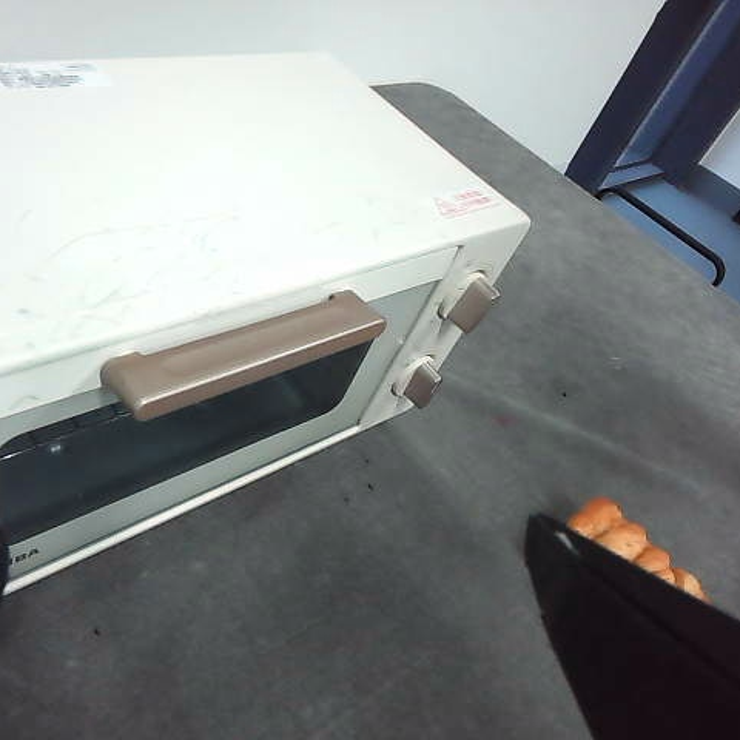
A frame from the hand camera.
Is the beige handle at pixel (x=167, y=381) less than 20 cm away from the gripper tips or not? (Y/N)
Y.

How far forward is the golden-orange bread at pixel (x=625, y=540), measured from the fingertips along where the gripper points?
Looks like 30.0 cm.

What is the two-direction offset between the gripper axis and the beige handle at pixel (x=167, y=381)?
Go 4.0 cm to the left and 2.7 cm down.

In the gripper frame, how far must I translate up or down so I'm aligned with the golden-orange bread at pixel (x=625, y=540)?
Shift 20.3 cm down.

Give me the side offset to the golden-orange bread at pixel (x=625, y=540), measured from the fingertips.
Looks like 23.9 cm to the right.

